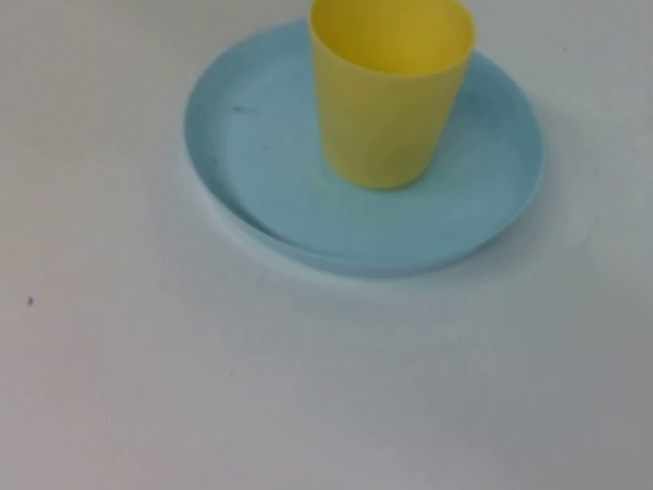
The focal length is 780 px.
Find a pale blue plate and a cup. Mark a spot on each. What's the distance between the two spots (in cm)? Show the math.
Pale blue plate: pixel (250, 117), depth ≈ 40.0 cm
Cup: pixel (392, 37), depth ≈ 38.3 cm
Offset in the image plane ≈ 8.1 cm
Depth offset = 40.0 - 38.3 = 1.7 cm
Straight-line distance = sqrt(offset in the image plane^2 + depth offset^2) = sqrt(8.1^2 + 1.7^2) = 8.3 cm
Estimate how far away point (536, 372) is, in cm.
32.9
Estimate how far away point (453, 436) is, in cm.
30.7
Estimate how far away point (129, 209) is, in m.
0.357
